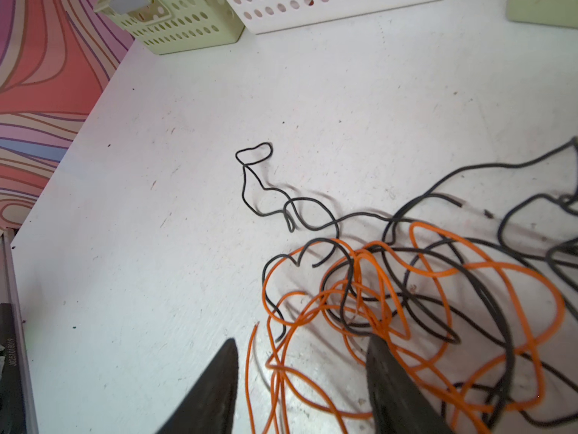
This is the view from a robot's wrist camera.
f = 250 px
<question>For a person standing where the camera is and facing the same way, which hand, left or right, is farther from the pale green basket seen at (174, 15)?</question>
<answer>right</answer>
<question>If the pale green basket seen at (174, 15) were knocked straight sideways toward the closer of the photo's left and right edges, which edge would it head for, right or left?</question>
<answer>left</answer>
